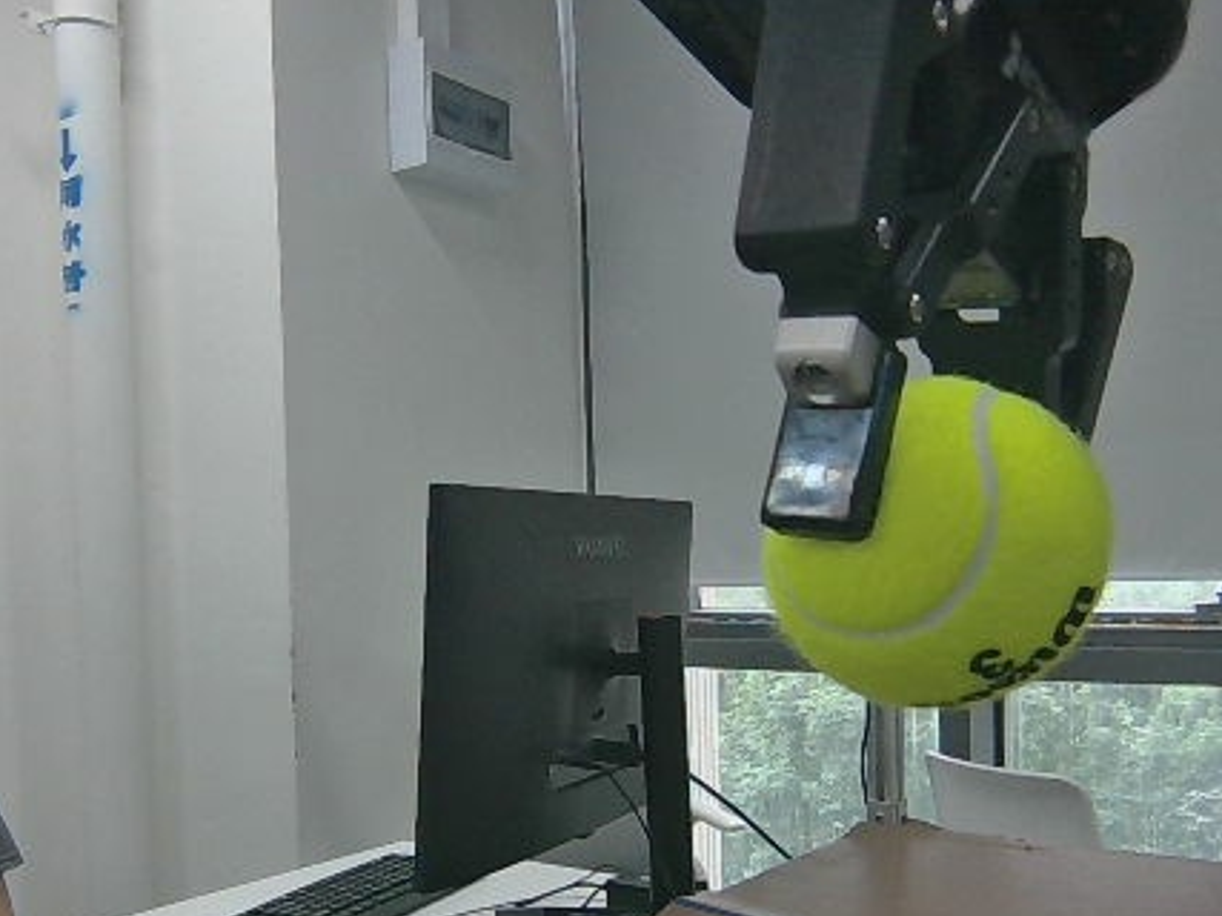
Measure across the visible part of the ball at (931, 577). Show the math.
True size ≈ 6.7 cm
Endpoints: (835, 678), (1073, 430)
Size in pixels = sqrt((1073 - 835)^2 + (678 - 430)^2) = 344 px
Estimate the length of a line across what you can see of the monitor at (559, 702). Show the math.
True size ≈ 31.7 cm
Endpoints: (554, 847), (567, 493)
Size in pixels = sqrt((567 - 554)^2 + (847 - 493)^2) = 354 px
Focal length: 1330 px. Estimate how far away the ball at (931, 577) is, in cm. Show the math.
Distance = focal length * true size / size in pixels = 1330 * 6.7 / 344 = 25.9 cm
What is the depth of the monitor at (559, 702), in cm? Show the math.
Distance = focal length * true size / size in pixels = 1330 * 31.7 / 354 = 119.1 cm
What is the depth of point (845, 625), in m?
0.263
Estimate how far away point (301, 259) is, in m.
2.442
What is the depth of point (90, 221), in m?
2.500
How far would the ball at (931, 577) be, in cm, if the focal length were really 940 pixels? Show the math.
Distance = focal length * true size / size in pixels = 940 * 6.7 / 344 = 18.3 cm
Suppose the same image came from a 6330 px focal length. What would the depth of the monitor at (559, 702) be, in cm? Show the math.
Distance = focal length * true size / size in pixels = 6330 * 31.7 / 354 = 566.8 cm
